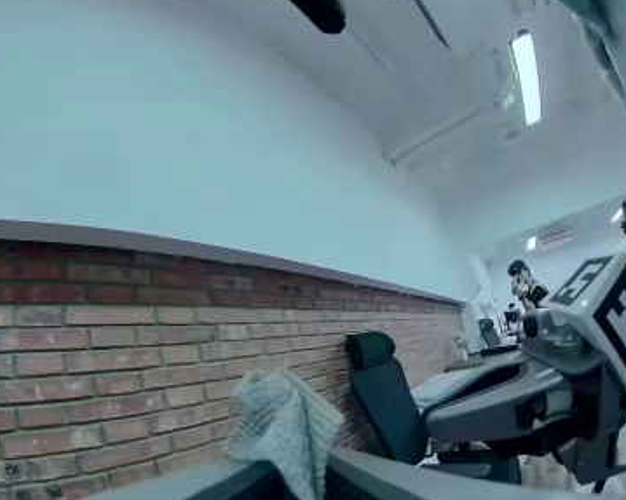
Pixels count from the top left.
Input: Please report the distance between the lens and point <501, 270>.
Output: The camera is 354.9cm from point <501, 270>.
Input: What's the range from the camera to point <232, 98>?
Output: Depth: 115.5cm.
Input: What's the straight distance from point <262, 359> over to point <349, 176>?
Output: roughly 125.1cm
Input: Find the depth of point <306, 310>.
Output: It's about 109.1cm away.
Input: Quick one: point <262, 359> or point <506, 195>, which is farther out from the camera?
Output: Point <506, 195> is deeper.
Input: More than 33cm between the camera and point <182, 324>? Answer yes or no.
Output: yes
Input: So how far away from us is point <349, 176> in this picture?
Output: About 167.8cm from the camera.
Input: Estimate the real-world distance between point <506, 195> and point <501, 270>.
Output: Close to 111.1cm.
